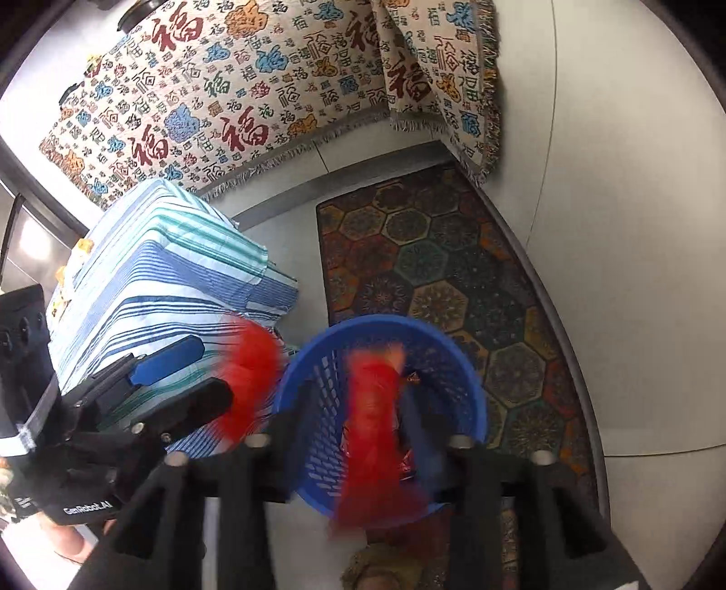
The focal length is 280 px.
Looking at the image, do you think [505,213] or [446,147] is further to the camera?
[446,147]

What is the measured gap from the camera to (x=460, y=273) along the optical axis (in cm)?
61.7

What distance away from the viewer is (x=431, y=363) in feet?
1.307

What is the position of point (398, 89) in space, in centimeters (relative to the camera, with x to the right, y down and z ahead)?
(9.1, -50.5, 47.3)

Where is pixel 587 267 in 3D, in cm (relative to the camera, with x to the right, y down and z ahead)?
(32.0, -6.5, 28.6)

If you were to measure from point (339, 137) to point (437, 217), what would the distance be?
13.79 inches

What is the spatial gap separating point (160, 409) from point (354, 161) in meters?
0.820

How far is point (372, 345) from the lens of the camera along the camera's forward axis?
39.8cm

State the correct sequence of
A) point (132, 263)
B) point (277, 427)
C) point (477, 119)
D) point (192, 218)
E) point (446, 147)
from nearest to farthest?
point (277, 427) → point (132, 263) → point (192, 218) → point (477, 119) → point (446, 147)

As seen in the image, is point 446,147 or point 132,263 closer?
point 132,263

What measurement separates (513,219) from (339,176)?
21.37 inches

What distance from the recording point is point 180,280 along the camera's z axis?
265 mm

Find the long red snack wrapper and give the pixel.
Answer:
[376, 430]

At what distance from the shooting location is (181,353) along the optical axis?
0.161 m

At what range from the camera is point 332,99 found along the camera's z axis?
0.536m

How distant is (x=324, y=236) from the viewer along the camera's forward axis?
79.2 centimetres

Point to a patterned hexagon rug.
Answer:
(453, 272)

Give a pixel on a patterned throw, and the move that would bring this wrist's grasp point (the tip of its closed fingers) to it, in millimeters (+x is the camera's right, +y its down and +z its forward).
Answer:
(236, 91), offset (-288, -562, 326)

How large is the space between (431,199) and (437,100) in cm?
33.3

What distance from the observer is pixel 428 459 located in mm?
71
